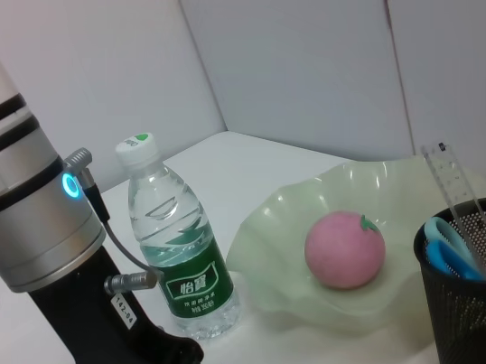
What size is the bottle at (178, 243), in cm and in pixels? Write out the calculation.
Physical size ~ 17.7 cm
Edges: (133, 136), (216, 335)
Size in pixels = sqrt((216 - 133)**2 + (335 - 136)**2) = 216 px
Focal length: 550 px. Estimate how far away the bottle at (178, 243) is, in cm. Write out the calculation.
Depth = focal length * physical size / size in pixels = 550 * 17.7 / 216 = 45.1 cm
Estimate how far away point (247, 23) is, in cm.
71.7
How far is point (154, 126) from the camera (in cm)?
87.8
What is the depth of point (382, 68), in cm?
56.3
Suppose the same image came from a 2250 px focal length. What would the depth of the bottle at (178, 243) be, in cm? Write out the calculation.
Depth = focal length * physical size / size in pixels = 2250 * 17.7 / 216 = 184.4 cm
